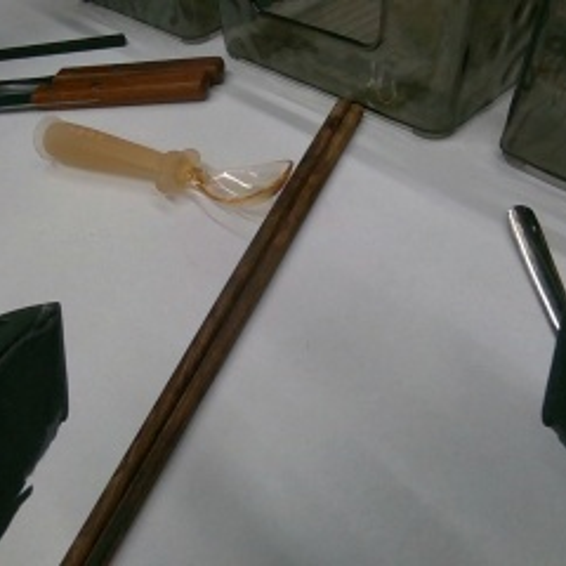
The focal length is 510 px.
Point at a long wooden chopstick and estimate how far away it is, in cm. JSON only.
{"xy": [225, 319], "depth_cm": 16.8}
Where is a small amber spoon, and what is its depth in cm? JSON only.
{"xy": [154, 163], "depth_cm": 21.7}
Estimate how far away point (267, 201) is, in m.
0.206
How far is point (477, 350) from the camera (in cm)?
15.0
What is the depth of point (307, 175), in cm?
21.0
